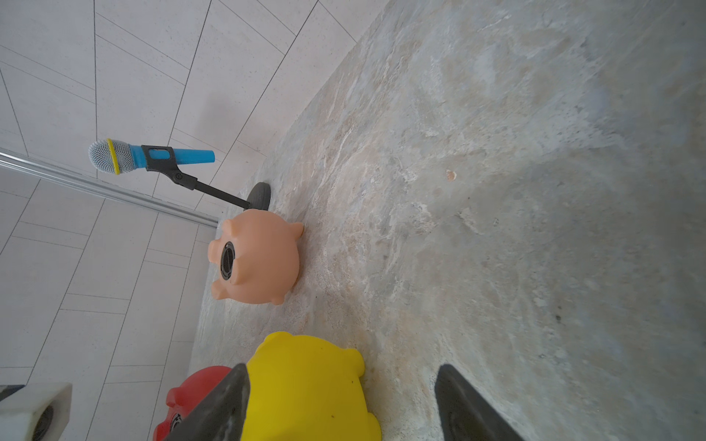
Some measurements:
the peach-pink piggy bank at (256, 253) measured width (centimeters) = 12.1
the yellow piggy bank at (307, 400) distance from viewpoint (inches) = 6.3
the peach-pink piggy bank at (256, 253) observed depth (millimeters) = 288
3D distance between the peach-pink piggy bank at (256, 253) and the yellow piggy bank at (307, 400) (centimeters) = 16.9
